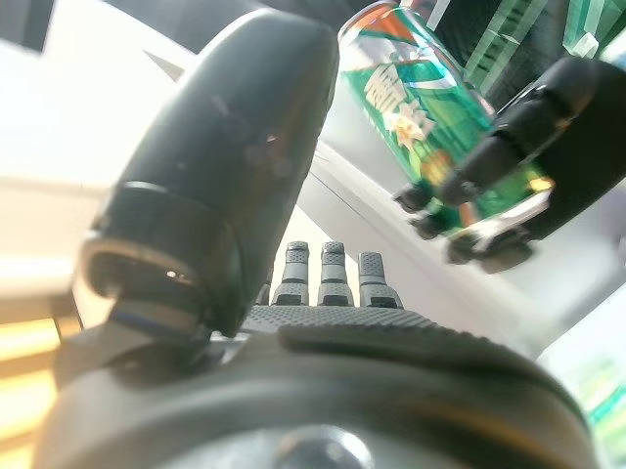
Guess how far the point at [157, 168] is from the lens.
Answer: 4.5 centimetres
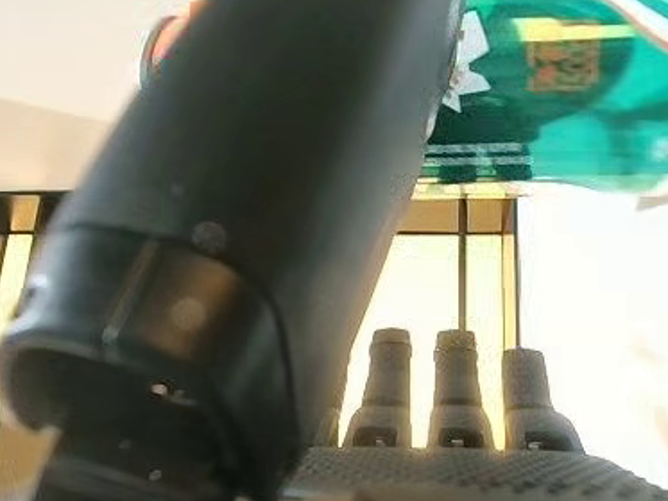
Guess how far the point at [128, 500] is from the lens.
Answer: 5.1 centimetres
